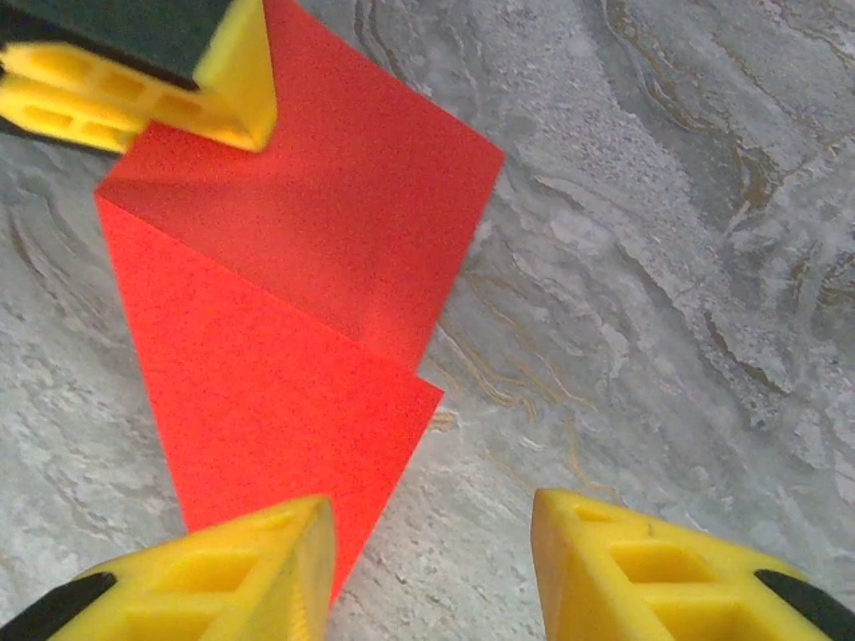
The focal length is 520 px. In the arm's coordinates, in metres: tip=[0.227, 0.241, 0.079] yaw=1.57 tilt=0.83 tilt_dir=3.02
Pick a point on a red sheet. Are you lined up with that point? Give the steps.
Red sheet: at (267, 401)
Going straight down, the gripper lands at: (407, 524)
Offset right in the picture ≈ -0.040 m
Offset up in the picture ≈ 0.031 m
Picture right, in the arm's axes = (cos(yaw), sin(yaw)) = (cos(1.57), sin(1.57)) = (0.001, 1.000)
Picture up, in the arm's axes = (-sin(yaw), cos(yaw)) = (-1.000, 0.001)
Move = offset right × picture right + offset up × picture up = -0.040 × (0.001, 1.000) + 0.031 × (-1.000, 0.001) = (-0.031, -0.040) m
Goal = tip + move = (0.227, 0.241) + (-0.031, -0.040) = (0.196, 0.201) m
Distance to move = √((-0.031)² + (-0.040)²) = 0.051 m
Lined up (within 0.02 m)? 0.051 ≥ 0.02, so no
